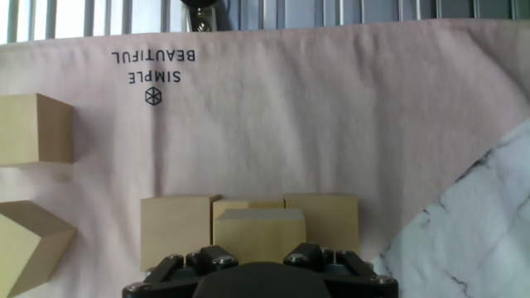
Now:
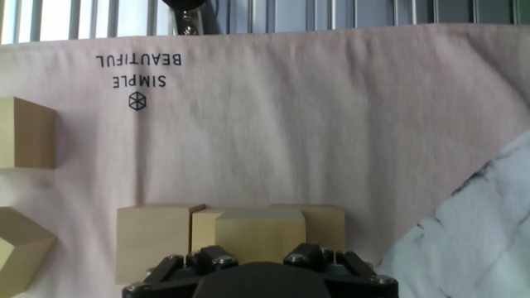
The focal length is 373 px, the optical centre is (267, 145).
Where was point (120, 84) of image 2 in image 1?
[136, 80]
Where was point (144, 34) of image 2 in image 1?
[158, 31]
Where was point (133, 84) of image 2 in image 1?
[149, 79]
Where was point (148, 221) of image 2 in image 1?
[171, 210]
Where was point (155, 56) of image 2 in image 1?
[169, 52]
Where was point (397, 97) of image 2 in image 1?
[403, 89]
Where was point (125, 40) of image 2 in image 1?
[140, 36]
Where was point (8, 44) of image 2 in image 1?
[24, 41]
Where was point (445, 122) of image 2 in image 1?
[448, 113]
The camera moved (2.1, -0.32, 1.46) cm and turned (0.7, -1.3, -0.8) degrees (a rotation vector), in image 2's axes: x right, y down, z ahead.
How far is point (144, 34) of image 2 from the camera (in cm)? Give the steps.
Same point in image 1: (158, 31)
Lens distortion: small
Corrected for the turn = (158, 31) rotated by (-0.7, 1.3, 0.8) degrees = (169, 35)
Shift in x = 169 - 144 = 25 px
Pixels from centre = 169 - 267 = -98 px
Depth = (focal length * move right - pixels from centre * move ahead) / shift = (373 * 2.1 - (-98) * 1.46) / 25 = (783.3 - (-143.08)) / 25 = 926.38 / 25 = 37.1 cm
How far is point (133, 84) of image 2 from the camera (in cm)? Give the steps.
Same point in image 1: (149, 79)
Lens distortion: small
Corrected for the turn = (149, 79) rotated by (-0.7, 1.3, 0.8) degrees = (159, 83)
Shift in x = 159 - 133 = 26 px
Pixels from centre = 159 - 267 = -108 px
Depth = (focal length * move right - pixels from centre * move ahead) / shift = (373 * 2.1 - (-108) * 1.46) / 26 = (783.3 - (-157.68)) / 26 = 940.98 / 26 = 36.2 cm
